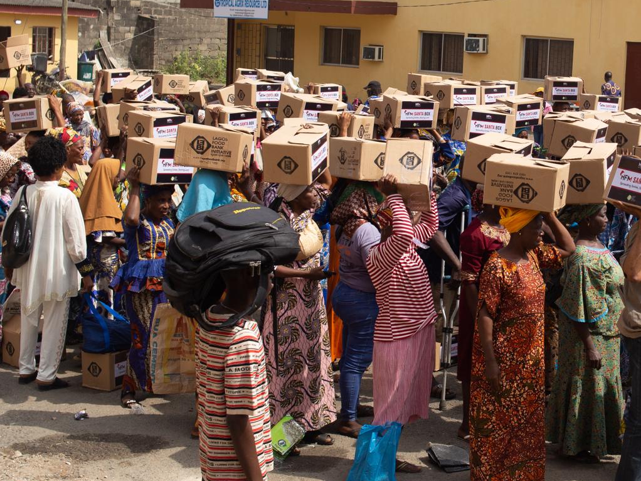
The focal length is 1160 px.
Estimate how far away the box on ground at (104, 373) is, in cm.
845.3
